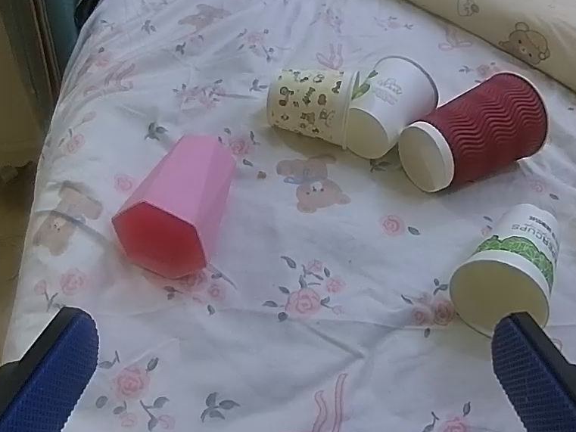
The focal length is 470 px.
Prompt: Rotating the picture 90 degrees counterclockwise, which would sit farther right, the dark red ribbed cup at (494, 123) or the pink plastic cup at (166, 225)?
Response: the pink plastic cup

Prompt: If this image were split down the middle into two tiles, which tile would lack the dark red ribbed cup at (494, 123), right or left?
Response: left

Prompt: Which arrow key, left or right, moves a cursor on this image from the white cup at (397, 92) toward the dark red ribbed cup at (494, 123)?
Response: right

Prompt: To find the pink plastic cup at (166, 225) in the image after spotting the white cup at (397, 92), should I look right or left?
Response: left

